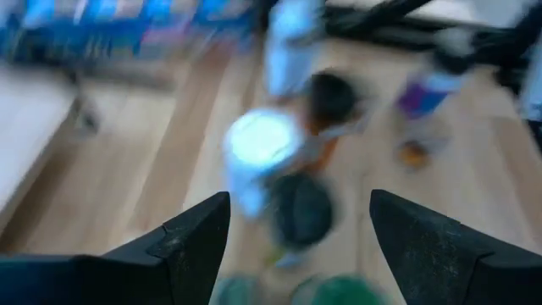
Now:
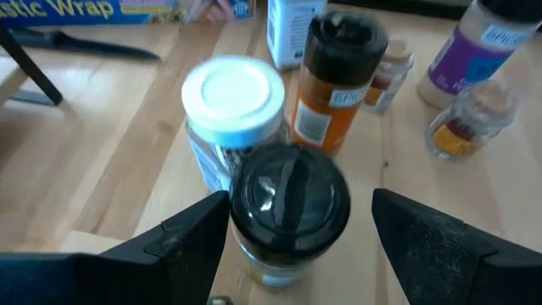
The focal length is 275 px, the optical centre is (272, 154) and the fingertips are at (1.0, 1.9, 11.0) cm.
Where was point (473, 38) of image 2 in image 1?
[423, 83]
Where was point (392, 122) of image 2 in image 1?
[368, 140]
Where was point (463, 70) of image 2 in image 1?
[418, 105]
